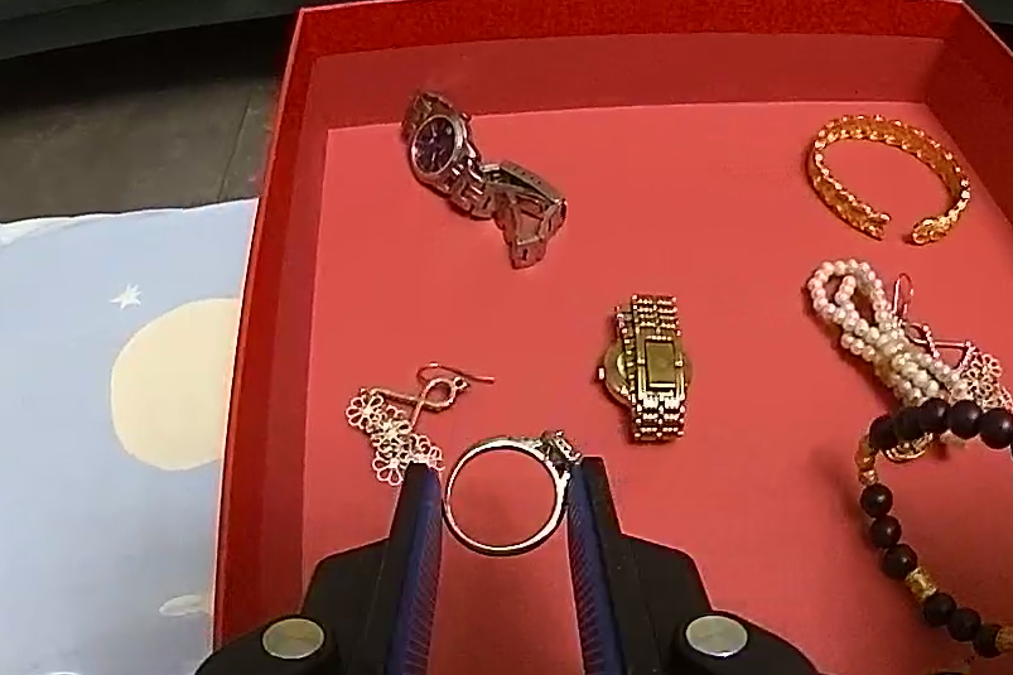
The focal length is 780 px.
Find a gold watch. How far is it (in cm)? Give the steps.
Position in the image: (642, 374)
Edges: (599, 369), (690, 369)
Size in pixels = 690 − 599 = 91 px
True size ≈ 2.2 cm
Distance from the camera = focal length × true size / size in pixels = 780 × 2.2 / 91 = 18.9 cm
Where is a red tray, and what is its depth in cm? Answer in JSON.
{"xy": [670, 111], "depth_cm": 26.5}
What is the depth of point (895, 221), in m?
0.232
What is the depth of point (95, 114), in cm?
89.9
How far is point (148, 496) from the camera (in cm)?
17.4
